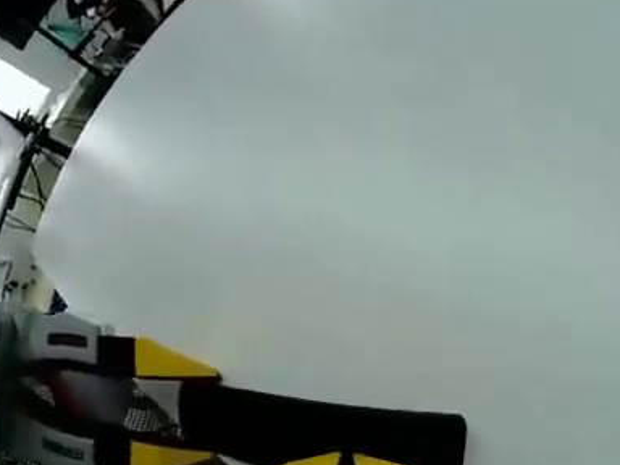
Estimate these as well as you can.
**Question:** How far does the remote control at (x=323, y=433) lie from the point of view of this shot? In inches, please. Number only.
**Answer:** 4.6

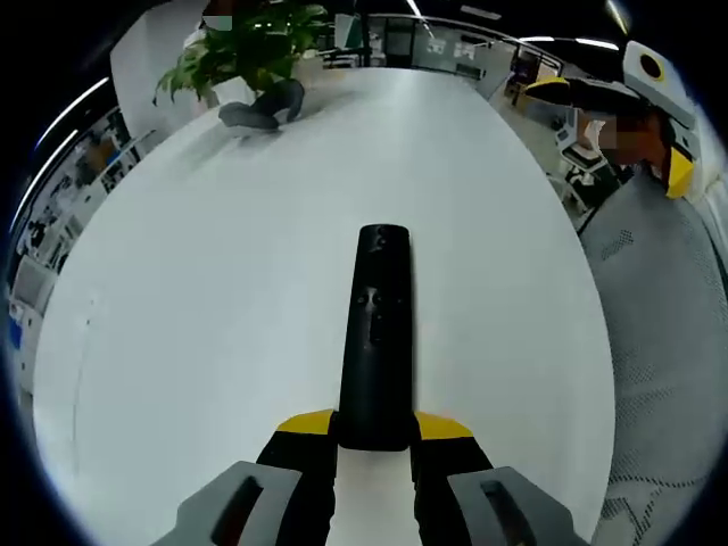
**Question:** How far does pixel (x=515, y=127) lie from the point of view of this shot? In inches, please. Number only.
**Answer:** 95.3

